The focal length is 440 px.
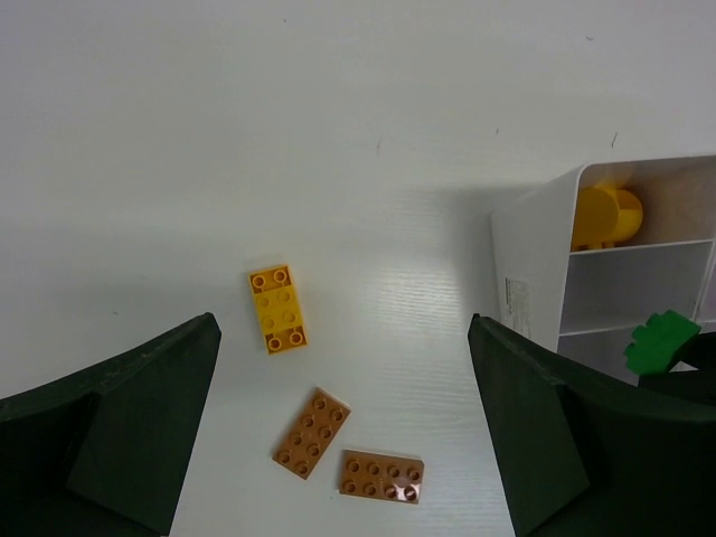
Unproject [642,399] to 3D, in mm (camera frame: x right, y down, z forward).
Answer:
(48, 22, 74)

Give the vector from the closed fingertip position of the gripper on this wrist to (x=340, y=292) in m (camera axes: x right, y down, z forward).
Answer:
(-0.011, 0.000, 0.204)

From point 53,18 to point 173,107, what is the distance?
4.47 inches

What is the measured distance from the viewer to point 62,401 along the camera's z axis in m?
0.08

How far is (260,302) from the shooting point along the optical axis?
0.33 m

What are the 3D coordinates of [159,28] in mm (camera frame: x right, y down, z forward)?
(-162, -192, 346)

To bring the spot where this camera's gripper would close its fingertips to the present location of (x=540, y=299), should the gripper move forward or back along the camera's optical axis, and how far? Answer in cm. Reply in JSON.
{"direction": "forward", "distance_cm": 14.0}

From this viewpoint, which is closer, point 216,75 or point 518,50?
point 216,75

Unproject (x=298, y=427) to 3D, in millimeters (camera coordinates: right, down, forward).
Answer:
(-50, 123, 338)

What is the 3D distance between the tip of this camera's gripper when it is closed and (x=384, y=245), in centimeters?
21.4

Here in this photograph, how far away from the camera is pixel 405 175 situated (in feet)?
1.19

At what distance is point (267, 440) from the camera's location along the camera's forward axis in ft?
1.13

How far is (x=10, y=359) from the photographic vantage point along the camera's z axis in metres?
0.33

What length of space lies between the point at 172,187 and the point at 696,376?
0.37 metres

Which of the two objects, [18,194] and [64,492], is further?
[18,194]

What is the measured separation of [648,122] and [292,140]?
0.31 meters

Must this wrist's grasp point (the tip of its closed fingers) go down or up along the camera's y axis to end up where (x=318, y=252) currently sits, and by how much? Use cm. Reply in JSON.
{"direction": "up", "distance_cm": 3.2}

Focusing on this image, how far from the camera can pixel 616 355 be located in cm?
35.8

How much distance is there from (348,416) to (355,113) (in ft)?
0.81

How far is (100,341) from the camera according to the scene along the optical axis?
0.33 meters

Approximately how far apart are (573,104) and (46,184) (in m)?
0.44

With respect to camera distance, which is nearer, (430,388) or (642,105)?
(430,388)

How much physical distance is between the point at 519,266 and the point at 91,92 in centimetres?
35.5

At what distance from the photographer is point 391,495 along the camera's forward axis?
0.34 metres

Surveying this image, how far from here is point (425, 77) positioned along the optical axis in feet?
1.20

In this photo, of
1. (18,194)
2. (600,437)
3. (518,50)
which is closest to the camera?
(600,437)

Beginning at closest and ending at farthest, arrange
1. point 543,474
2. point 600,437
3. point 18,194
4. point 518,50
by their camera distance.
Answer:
point 600,437 < point 543,474 < point 18,194 < point 518,50
